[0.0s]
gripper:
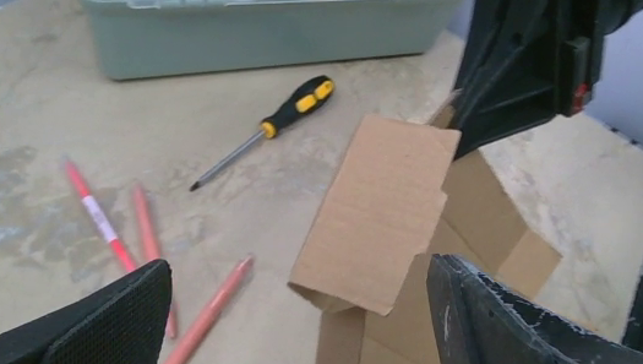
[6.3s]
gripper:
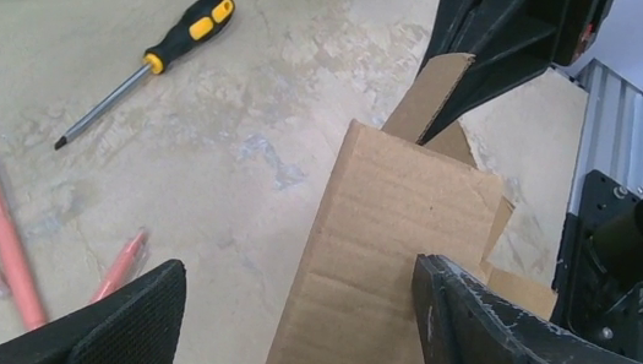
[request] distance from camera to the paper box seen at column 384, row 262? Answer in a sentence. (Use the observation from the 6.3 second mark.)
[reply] Its depth is about 146 mm.
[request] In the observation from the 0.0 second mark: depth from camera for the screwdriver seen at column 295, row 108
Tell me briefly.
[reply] 537 mm.
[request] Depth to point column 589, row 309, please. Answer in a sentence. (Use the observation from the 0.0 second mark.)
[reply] The camera is 487 mm from point column 589, row 309.
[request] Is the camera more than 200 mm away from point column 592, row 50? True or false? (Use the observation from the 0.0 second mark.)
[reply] true
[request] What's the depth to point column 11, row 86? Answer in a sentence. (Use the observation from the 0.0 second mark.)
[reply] I'd say 502 mm.
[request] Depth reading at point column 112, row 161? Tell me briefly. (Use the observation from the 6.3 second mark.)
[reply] Maybe 374 mm.
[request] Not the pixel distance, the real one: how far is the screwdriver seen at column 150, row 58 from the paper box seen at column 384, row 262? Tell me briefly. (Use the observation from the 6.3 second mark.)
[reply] roughly 326 mm
